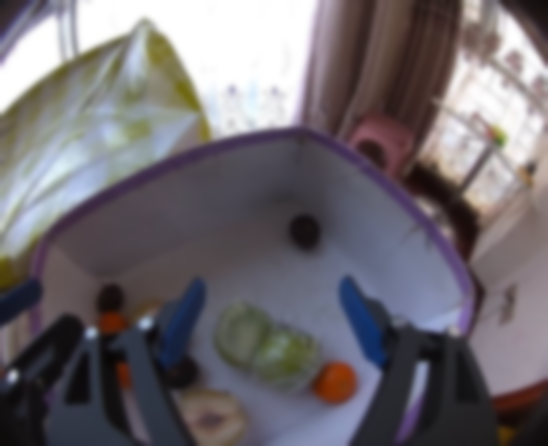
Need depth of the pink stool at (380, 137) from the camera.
78.7 cm
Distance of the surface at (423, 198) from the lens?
116.1 cm
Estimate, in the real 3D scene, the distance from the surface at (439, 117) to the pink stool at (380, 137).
61.9 cm
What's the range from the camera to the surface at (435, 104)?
78.3 cm
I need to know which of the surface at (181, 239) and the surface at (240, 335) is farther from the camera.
The surface at (181, 239)
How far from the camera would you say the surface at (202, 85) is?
67.7 cm
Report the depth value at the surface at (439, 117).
86.4 cm
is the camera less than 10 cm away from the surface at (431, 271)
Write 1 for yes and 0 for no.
0
